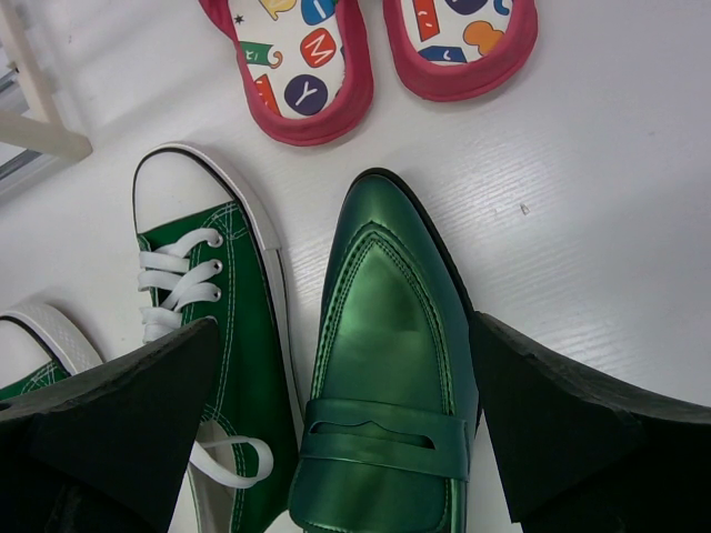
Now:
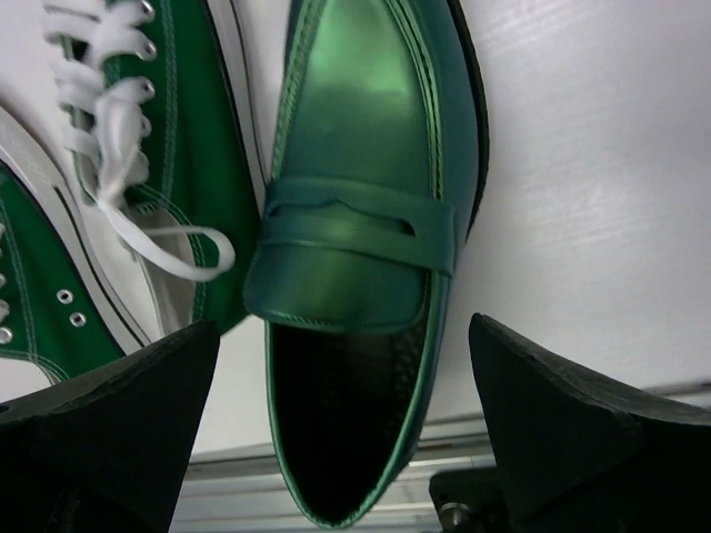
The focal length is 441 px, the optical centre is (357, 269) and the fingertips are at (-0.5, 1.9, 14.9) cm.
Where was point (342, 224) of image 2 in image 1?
[374, 442]
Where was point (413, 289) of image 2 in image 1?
[436, 497]
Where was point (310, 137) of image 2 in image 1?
[345, 367]
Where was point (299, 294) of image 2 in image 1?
[338, 507]
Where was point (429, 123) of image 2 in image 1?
[439, 355]
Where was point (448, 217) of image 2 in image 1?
[460, 429]
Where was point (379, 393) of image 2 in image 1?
out of view
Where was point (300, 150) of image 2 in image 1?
[336, 377]
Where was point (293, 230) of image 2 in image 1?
[332, 446]
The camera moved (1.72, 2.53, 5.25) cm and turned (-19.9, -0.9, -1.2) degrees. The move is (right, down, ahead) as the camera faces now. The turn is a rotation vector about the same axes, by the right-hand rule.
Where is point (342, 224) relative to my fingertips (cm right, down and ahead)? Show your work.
In image 1: (374, 442)
Lens distortion: small
With the camera's turn undone = (374, 442) rotated by (19.9, 0.9, 1.2) degrees = (378, 281)
Shift in y = 281 - 224 = 57 px
Pixels from centre = 281 - 269 = 12 px
Depth = (focal length * move down - pixels from centre * move ahead) / shift = (441 * 2.53 - 12 * 5.25) / 57 = (1115.73 - 63) / 57 = 1052.73 / 57 = 18.5 cm
Right of the camera = (x - centre x) * depth / focal length = (342 - 357) * 18.5 / 441 = -0.6 cm
Down from the camera = (y - centre y) * depth / focal length = (224 - 269) * 18.5 / 441 = -1.9 cm
Offset = (right, down, depth) - fingertips = (-0.6, -1.9, 18.5) - (-0.5, 1.9, 14.9) = (-0.1, -3.8, 3.6) cm
Would closing now pinch that exact spot? no
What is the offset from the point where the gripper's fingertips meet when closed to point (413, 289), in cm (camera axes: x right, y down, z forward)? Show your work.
In image 1: (436, 497)
Lens distortion: small, but the shift is too small to rely on once the turn is undone
Depth by eye ~ 19.2 cm
Right of the camera = (x - centre x) * depth / focal length = (413 - 357) * 19.2 / 441 = 2.4 cm
Down from the camera = (y - centre y) * depth / focal length = (289 - 269) * 19.2 / 441 = 0.9 cm
Offset = (right, down, depth) - fingertips = (2.4, 0.9, 19.2) - (-0.5, 1.9, 14.9) = (2.9, -1.0, 4.3) cm
Would closing now pinch that exact spot? no
